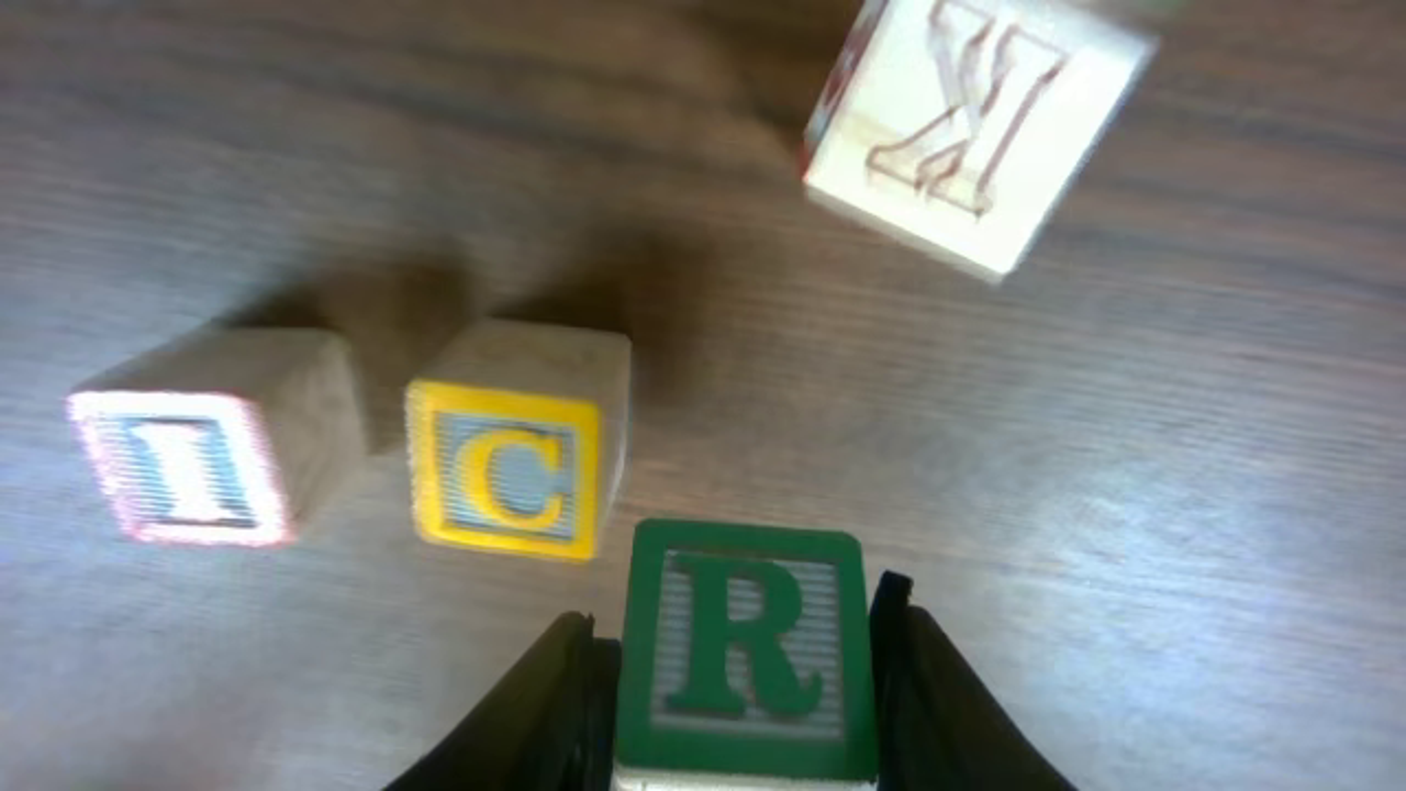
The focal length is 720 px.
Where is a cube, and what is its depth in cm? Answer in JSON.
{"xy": [743, 715], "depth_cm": 7.8}
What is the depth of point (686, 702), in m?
0.079
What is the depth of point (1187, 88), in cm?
10.9
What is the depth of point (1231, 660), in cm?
15.5
